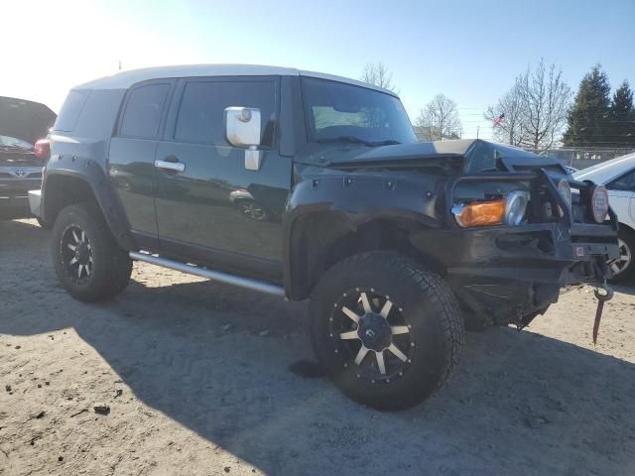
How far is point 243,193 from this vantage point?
11.3 feet

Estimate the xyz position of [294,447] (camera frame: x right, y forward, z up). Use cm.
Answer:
(-12, 256, -108)

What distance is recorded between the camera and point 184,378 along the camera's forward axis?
3.28 meters

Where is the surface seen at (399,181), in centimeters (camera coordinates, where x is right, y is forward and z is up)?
(45, 273, 31)

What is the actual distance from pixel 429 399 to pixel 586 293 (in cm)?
361

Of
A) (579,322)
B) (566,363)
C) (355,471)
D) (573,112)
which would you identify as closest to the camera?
(355,471)

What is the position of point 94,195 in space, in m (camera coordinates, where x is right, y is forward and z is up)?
(-2.04, 4.57, 0.39)

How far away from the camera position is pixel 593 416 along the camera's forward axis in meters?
2.98

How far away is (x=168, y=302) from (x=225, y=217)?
1700mm

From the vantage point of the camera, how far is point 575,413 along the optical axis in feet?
9.90

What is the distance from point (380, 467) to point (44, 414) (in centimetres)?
187

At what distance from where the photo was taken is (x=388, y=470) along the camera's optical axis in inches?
94.6

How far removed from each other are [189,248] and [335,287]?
1513 millimetres

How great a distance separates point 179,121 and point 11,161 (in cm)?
472

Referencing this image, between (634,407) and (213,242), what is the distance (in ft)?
9.86

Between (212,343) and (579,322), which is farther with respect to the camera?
(579,322)

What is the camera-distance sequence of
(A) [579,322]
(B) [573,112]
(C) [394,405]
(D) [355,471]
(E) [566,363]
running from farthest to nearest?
1. (B) [573,112]
2. (A) [579,322]
3. (E) [566,363]
4. (C) [394,405]
5. (D) [355,471]

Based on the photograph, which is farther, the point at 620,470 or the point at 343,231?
the point at 343,231

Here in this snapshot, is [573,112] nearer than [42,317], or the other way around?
[42,317]

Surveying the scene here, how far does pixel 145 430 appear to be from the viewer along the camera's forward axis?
2.67 meters

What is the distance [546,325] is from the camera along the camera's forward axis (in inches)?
179

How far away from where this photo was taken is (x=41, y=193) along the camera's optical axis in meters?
5.02

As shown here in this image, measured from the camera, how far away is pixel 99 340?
3.87 meters
